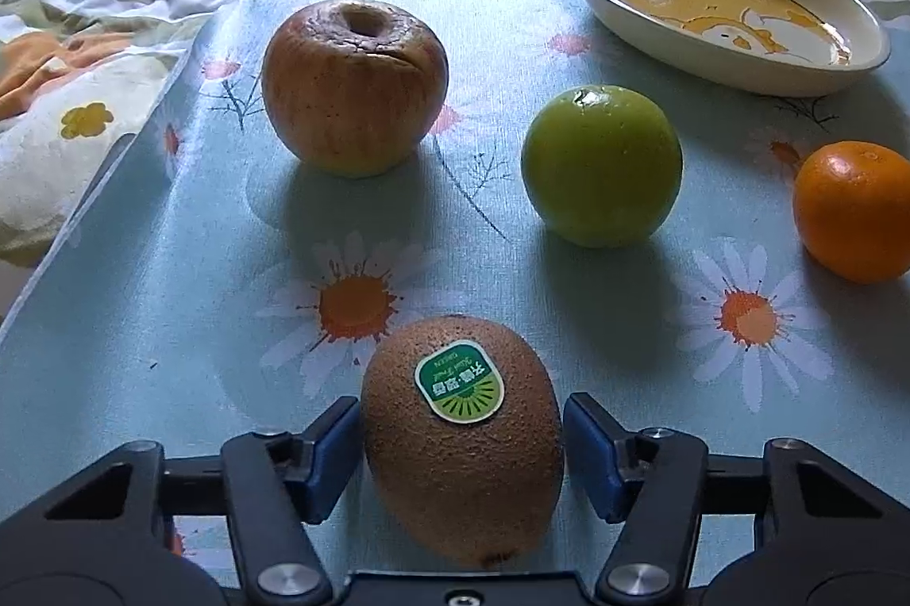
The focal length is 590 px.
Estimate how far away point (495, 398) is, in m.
0.127
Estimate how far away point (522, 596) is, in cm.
6.1
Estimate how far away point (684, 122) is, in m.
0.254
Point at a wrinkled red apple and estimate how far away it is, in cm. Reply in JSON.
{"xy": [355, 87], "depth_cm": 18.9}
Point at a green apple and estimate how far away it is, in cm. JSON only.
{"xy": [603, 166], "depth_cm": 17.8}
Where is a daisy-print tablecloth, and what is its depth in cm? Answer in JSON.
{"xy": [172, 281], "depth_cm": 20.0}
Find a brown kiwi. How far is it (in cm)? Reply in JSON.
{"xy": [466, 440], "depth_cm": 12.2}
